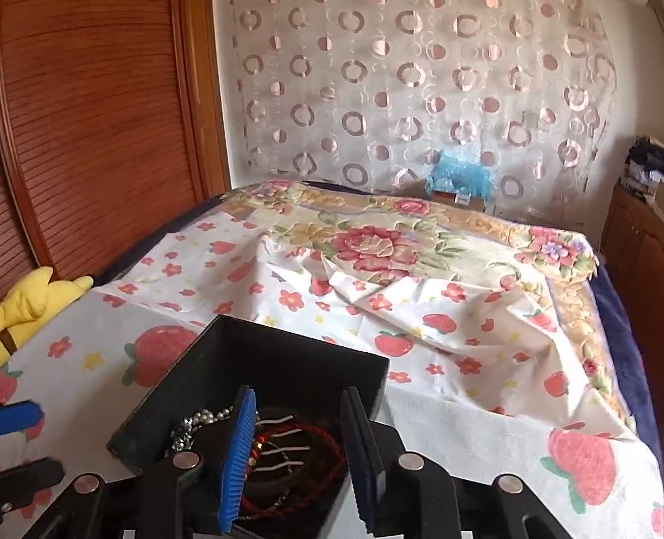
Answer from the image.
Checking the point at (278, 36) against the point at (273, 488), the one with less depth is the point at (273, 488).
Of the point at (379, 49) and the point at (165, 49), the one farther from the camera is the point at (379, 49).
Of the point at (366, 205) and the point at (396, 63), the one nearer the lens is the point at (366, 205).
